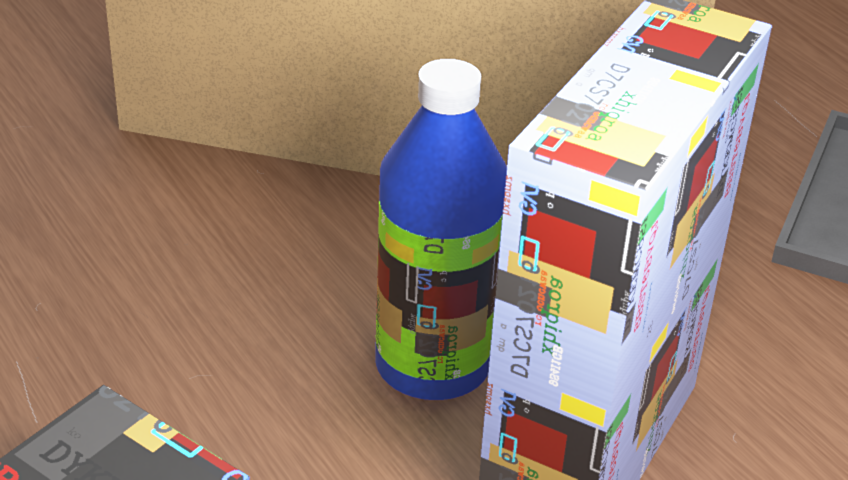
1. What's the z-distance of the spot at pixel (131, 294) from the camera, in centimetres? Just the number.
84.6
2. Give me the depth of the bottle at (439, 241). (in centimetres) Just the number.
71.8
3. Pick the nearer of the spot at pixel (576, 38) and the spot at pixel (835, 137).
spot at pixel (576, 38)
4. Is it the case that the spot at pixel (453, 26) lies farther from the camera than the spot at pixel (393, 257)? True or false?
True.
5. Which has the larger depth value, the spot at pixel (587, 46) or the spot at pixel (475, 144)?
spot at pixel (587, 46)
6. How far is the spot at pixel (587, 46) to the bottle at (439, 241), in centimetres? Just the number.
20.2
